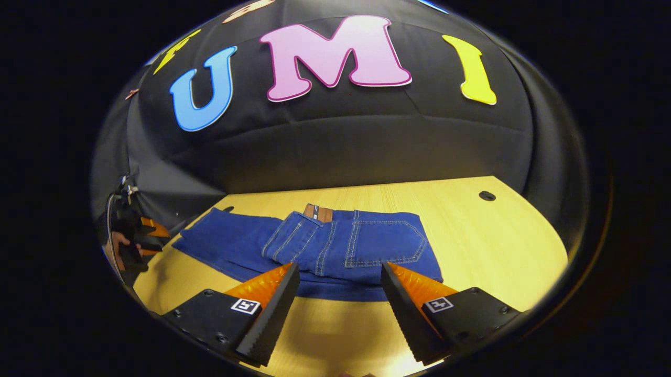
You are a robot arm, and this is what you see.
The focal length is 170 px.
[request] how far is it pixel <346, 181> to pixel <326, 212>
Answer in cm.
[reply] Approximately 20.4 centimeters.
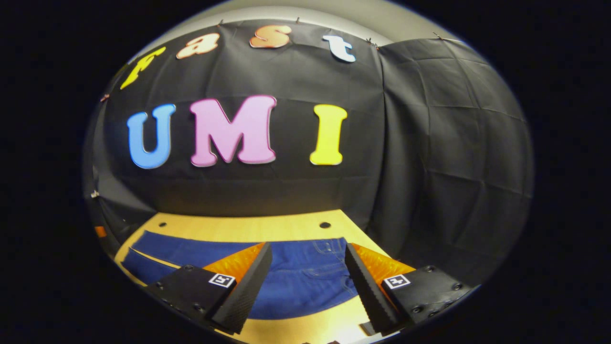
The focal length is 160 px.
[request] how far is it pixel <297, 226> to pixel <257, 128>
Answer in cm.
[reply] Approximately 51.5 centimeters.
